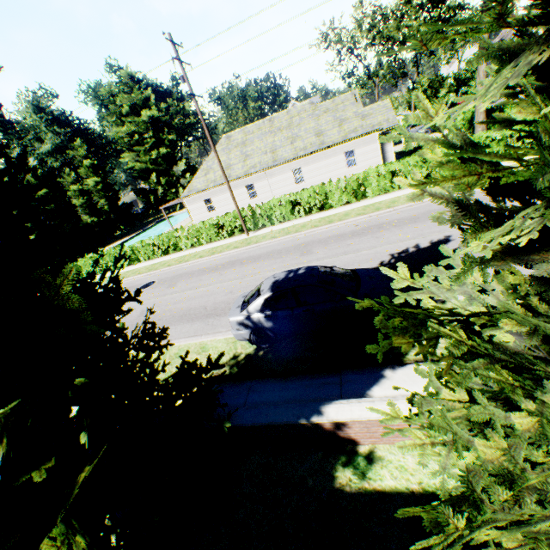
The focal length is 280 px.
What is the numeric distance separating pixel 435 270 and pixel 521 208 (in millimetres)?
1333

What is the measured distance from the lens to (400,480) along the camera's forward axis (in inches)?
166

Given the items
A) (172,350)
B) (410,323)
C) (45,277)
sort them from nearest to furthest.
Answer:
(45,277)
(410,323)
(172,350)

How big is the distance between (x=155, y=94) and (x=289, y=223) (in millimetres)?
76059

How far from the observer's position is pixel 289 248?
48.8 ft

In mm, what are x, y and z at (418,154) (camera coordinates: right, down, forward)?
(1213, -1024, 2332)

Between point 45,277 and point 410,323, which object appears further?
point 410,323

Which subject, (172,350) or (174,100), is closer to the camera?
(172,350)

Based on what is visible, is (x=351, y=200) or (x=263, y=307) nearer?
(x=263, y=307)

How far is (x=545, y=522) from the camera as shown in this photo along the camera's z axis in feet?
5.77

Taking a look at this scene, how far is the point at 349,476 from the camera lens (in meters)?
4.48

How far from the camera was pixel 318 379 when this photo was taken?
20.7 feet

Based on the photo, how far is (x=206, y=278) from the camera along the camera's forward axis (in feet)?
49.4

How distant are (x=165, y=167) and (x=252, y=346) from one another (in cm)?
5390

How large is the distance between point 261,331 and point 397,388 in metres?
4.98

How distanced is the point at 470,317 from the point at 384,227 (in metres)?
11.6

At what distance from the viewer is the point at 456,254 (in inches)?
123

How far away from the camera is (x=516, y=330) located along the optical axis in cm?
250

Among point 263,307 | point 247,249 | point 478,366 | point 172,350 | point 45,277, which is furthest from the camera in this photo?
point 247,249

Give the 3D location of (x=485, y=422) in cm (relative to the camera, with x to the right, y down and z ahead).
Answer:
(202, 142, 265)

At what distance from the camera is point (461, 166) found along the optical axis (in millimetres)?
1521

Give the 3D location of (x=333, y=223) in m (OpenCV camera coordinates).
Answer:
(3.37, -3.02, 15.96)

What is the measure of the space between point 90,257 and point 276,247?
1808 centimetres
